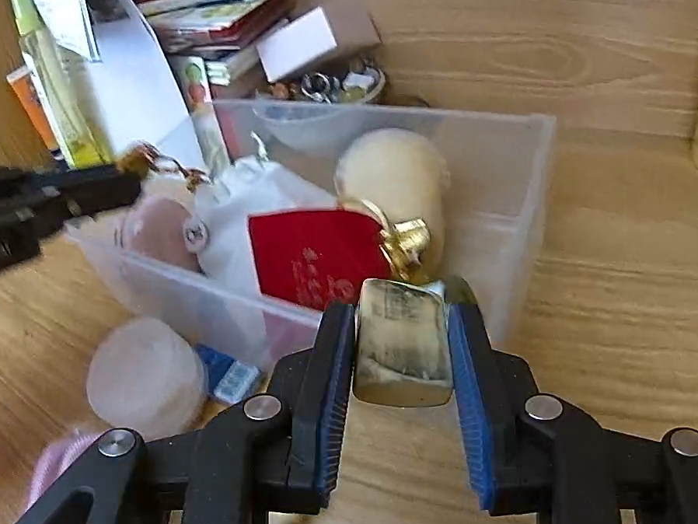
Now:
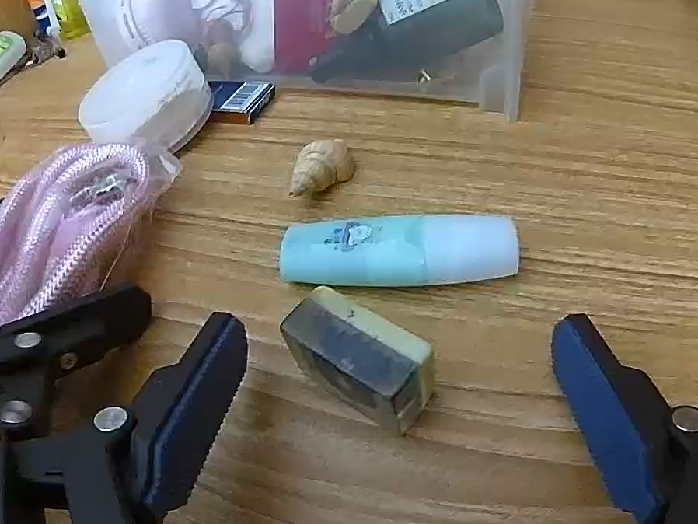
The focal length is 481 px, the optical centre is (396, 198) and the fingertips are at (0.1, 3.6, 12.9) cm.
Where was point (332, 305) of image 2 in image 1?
out of view
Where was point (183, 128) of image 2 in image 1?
[179, 420]
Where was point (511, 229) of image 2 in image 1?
out of view
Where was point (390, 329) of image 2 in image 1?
out of view
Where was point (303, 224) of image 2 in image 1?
out of view
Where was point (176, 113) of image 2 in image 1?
[170, 413]
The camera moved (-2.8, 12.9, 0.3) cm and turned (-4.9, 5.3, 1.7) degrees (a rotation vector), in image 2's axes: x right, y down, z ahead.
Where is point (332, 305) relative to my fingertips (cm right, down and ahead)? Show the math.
In image 1: out of view, so can't triangulate
Depth by eye ≈ 11.1 cm
Right of the camera = (x − centre x) × depth / focal length = (332 − 396) × 11.1 / 481 = -1.5 cm
Down from the camera = (y − centre y) × depth / focal length = (305 − 198) × 11.1 / 481 = 2.5 cm
From the fingertips = (right, down, depth) − fingertips = (-1.5, 2.5, 11.1) − (0.1, 3.6, 12.9) = (-1.6, -1.1, -1.8) cm
Between the fingers? maybe
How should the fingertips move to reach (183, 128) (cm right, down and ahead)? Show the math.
In image 1: (179, 420)
Lens distortion: too large to triangulate
Depth by eye ≈ 20.0 cm
Right of the camera ≈ -9.6 cm
Down from the camera ≈ -3.2 cm
From the fingertips = (right, down, depth) − fingertips = (-9.6, -3.2, 20.0) − (0.1, 3.6, 12.9) = (-9.7, -6.8, 7.1) cm
Between the fingers? no
